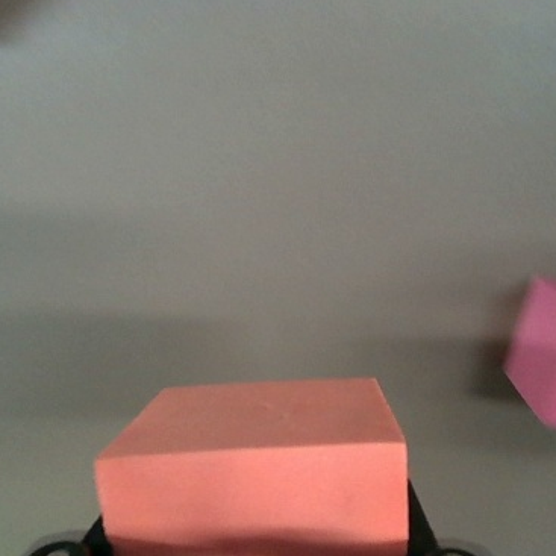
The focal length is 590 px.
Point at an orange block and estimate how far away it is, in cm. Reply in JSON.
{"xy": [253, 499], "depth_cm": 11.6}
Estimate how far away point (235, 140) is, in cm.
30.5
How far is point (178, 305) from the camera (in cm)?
33.0
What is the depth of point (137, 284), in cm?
32.7
